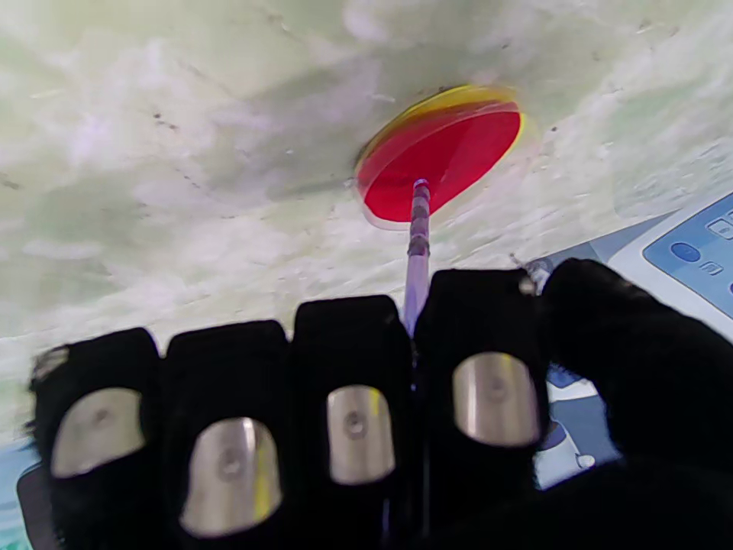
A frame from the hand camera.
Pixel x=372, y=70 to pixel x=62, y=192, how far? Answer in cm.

That's roughly 11.1 cm.

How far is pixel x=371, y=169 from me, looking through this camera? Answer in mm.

Close to 176 mm.

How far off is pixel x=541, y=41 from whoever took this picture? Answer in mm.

152 mm.

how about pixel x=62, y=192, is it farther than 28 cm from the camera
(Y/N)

N

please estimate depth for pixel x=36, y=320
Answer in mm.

The depth is 206 mm.

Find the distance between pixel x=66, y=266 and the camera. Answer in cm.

I'd say 17.3 cm.

